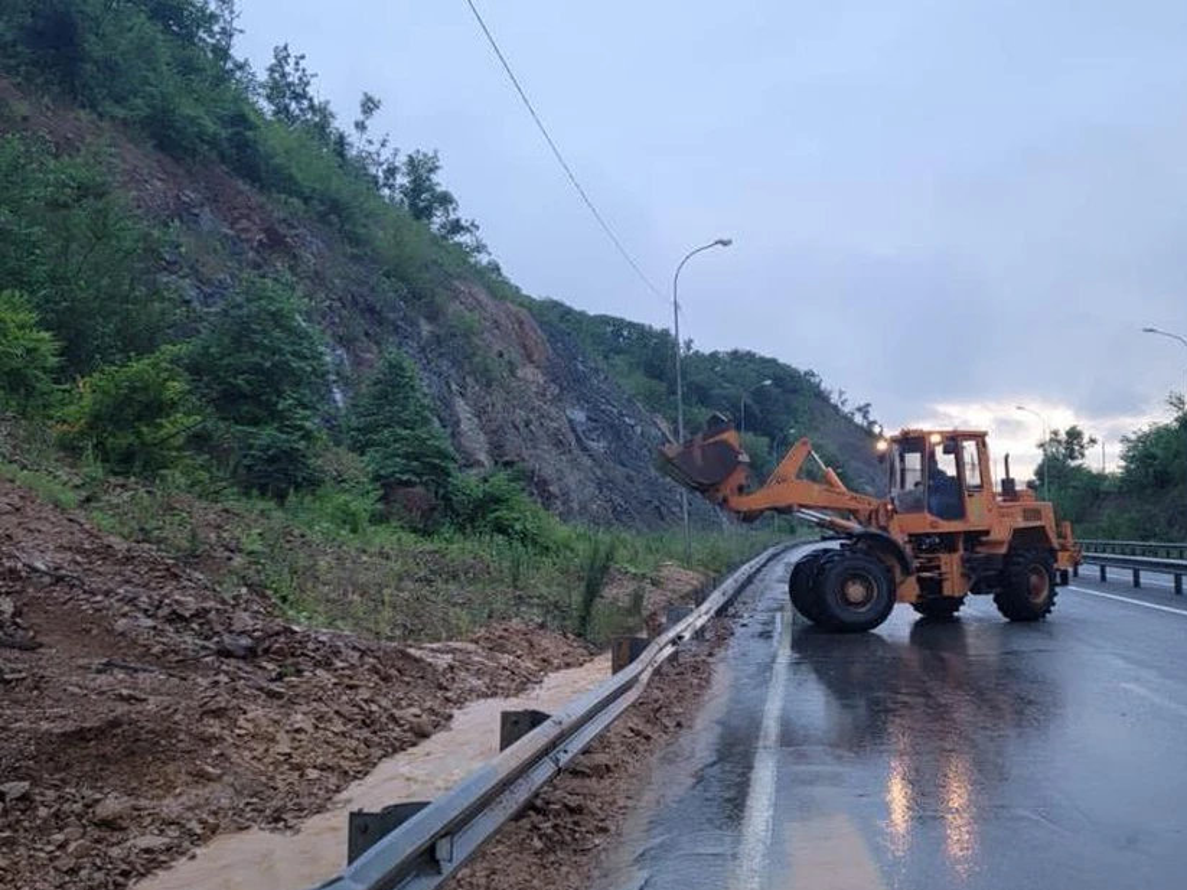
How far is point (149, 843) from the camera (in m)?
5.797
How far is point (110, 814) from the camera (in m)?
5.957
